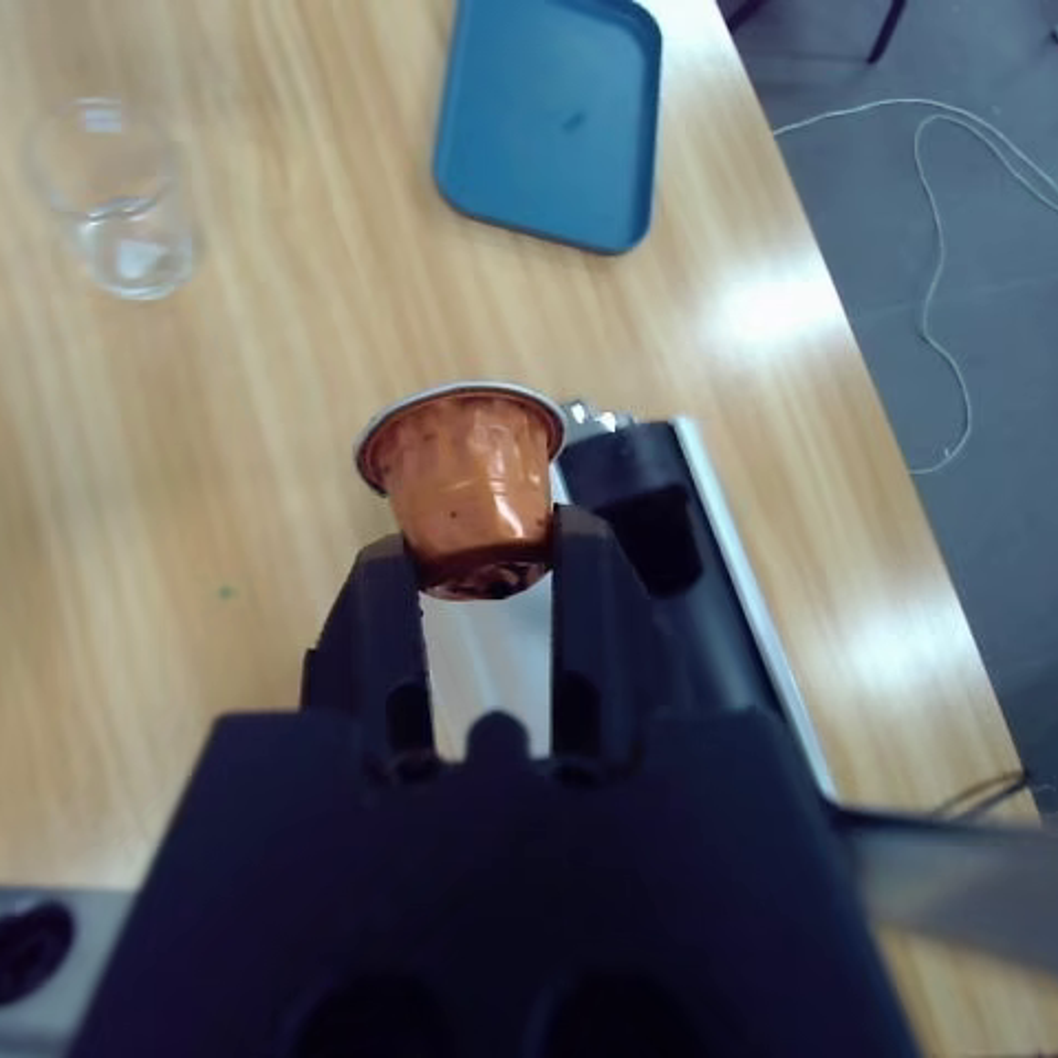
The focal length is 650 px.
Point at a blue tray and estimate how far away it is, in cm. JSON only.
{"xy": [545, 148], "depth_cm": 50.0}
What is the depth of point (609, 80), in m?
0.528
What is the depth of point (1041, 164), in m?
1.811
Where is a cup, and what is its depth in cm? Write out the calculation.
Position in the image: (104, 166)
Endpoints: (64, 229), (178, 162)
Apparent size = √((178 - 64)² + (229 - 162)²) = 132 px
Actual size ≈ 8.5 cm
Distance = focal length · actual size / apparent size = 650 · 8.5 / 132 = 41.9 cm
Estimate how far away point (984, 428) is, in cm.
157.8
